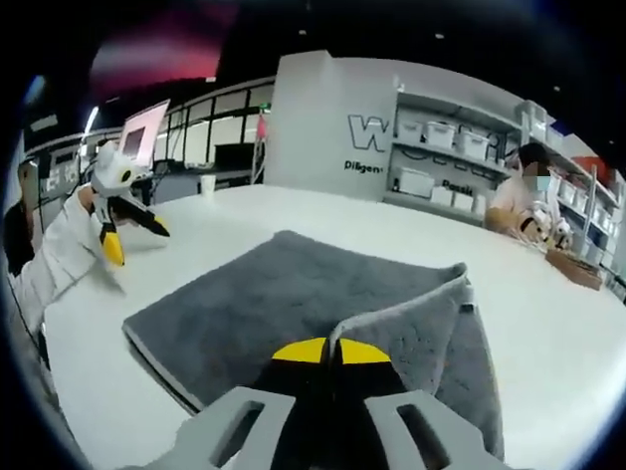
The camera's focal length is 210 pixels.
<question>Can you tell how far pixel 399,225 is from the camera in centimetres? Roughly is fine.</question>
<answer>Approx. 62 centimetres</answer>
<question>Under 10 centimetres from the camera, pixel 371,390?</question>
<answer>Yes</answer>
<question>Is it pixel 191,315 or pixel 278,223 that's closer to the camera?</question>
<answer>Pixel 191,315</answer>
